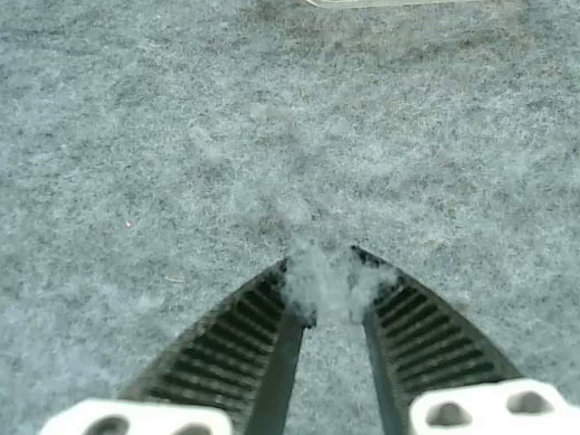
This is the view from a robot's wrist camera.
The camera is 164 millimeters above the tabletop.
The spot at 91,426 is 87 millimeters above the tabletop.
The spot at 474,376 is 72 millimeters above the tabletop.
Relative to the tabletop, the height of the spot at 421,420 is 84 millimeters.
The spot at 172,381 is 75 millimeters above the tabletop.
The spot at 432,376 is 70 millimeters above the tabletop.
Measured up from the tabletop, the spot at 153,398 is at 79 millimeters.
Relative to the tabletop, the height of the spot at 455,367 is 69 millimeters.
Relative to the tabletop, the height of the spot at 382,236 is 0 millimeters.
